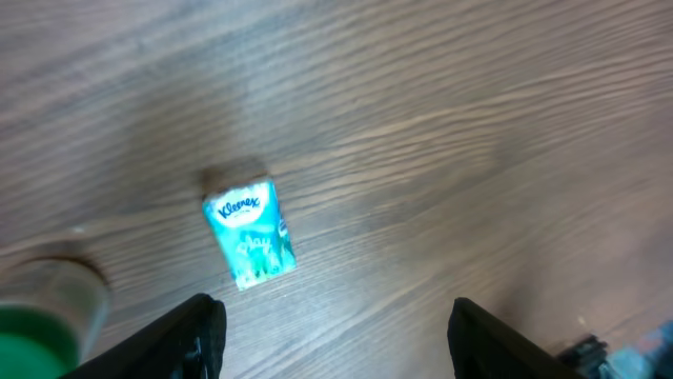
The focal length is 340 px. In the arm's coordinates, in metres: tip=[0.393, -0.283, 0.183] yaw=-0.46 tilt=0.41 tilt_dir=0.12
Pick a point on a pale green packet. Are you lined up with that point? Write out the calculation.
Pale green packet: pixel (242, 211)
Going straight down, the gripper lands at: (259, 186)
Offset right in the image ≈ -0.013 m
Offset up in the image ≈ -0.016 m
Image right, in the arm's axes = (cos(yaw), sin(yaw)) = (cos(-0.46), sin(-0.46)) = (0.896, -0.444)
Image up, in the arm's axes = (-sin(yaw), cos(yaw)) = (0.444, 0.896)
Move = offset right × image right + offset up × image up = -0.013 × (0.896, -0.444) + (-0.016) × (0.444, 0.896) = (-0.019, -0.009) m
Target = tip + move = (0.393, -0.283) + (-0.019, -0.009) = (0.374, -0.292) m
Length of the move = √((-0.019)² + (-0.009)²) = 0.021 m
Lined up (within 0.02 m)? 0.021 ≥ 0.02, so no
